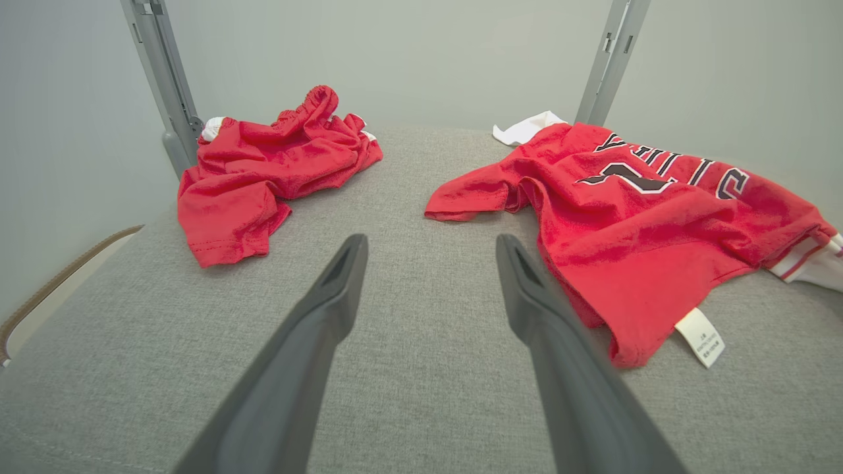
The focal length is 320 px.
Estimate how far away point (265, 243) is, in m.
0.256
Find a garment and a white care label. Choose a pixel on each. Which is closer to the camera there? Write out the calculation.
Garment: pixel (267, 163), depth ≈ 30.1 cm
White care label: pixel (695, 326), depth ≈ 20.9 cm
Compare the depths: 20.9 < 30.1
Answer: white care label
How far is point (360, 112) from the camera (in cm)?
80.4
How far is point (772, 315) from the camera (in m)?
0.228
